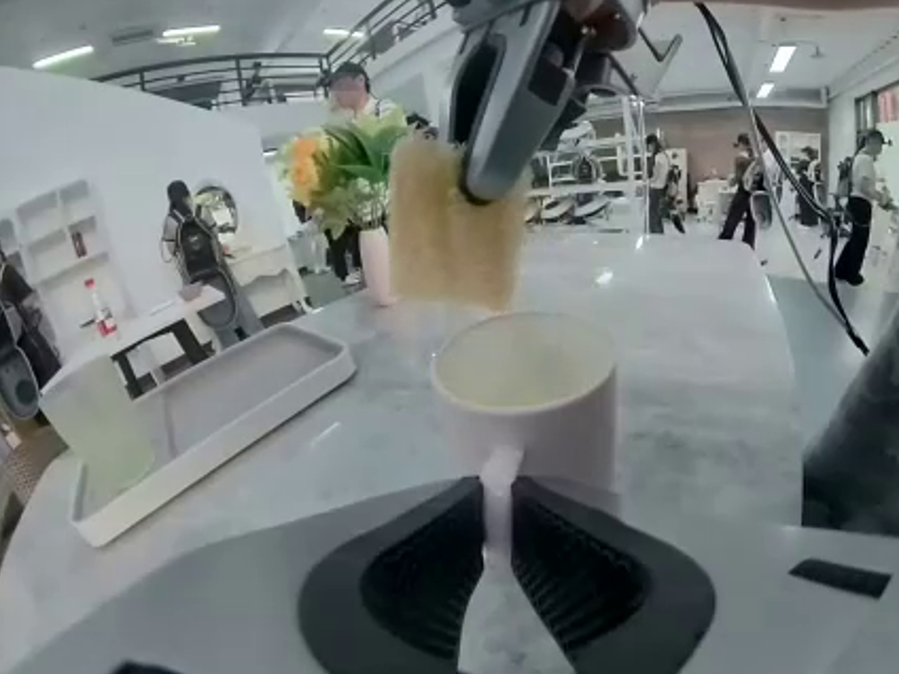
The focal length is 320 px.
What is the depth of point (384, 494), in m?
0.180
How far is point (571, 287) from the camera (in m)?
0.473
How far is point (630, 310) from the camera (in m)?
0.373
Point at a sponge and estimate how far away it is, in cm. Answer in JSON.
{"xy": [454, 253], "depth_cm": 17.0}
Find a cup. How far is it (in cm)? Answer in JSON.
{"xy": [524, 380], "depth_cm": 13.1}
